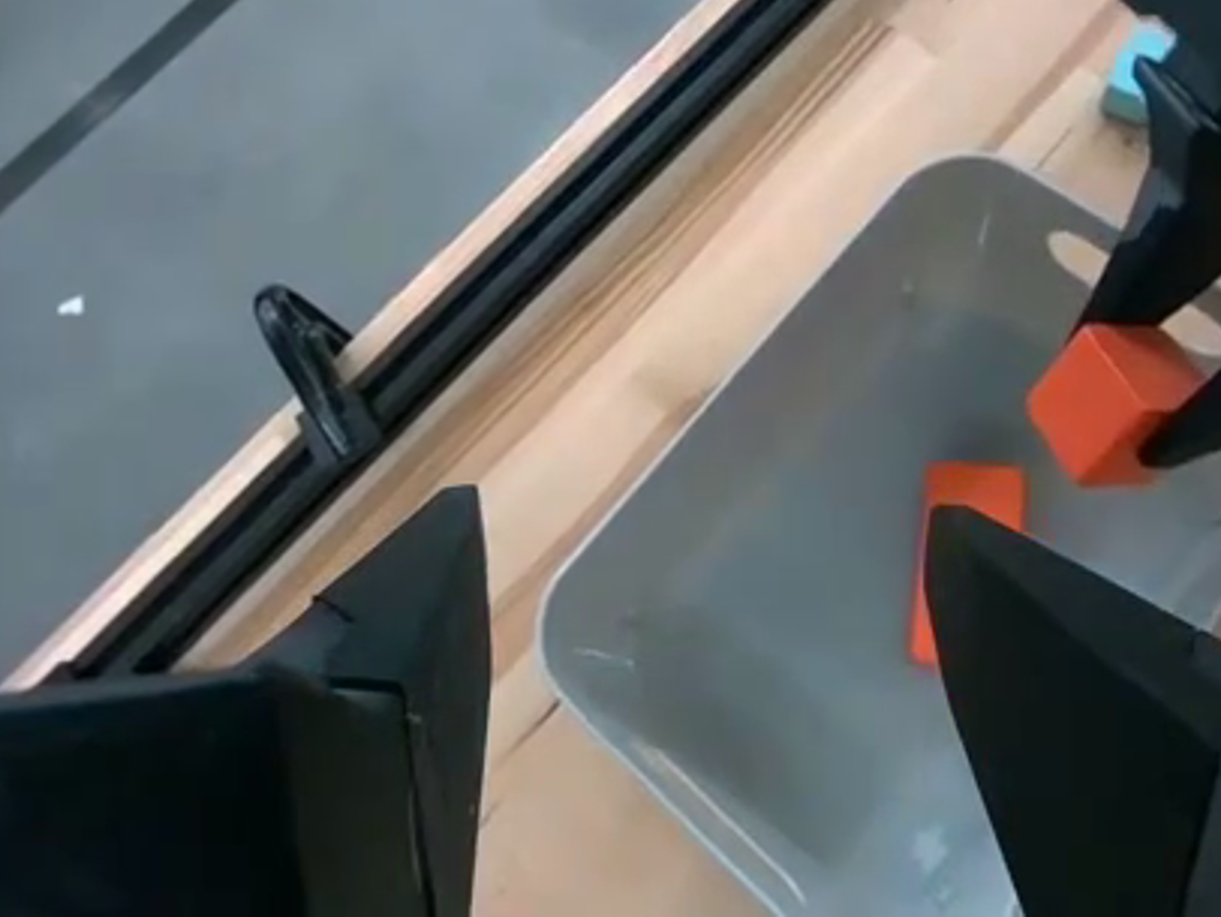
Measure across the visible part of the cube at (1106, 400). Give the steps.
Real size ~ 2.8 cm
Edge pixels: (1051, 370), (1157, 428)
Apparent size = sqrt((1157 - 1051)**2 + (428 - 370)**2) = 121 px
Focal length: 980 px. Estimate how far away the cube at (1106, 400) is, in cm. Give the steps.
Distance from the camera = focal length * real size / apparent size = 980 * 2.8 / 121 = 22.7 cm
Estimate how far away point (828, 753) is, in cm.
30.7
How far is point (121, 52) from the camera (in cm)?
167.1
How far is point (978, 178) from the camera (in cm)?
28.7
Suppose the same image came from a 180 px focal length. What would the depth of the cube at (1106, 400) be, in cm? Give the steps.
Distance from the camera = focal length * real size / apparent size = 180 * 2.8 / 121 = 4.2 cm
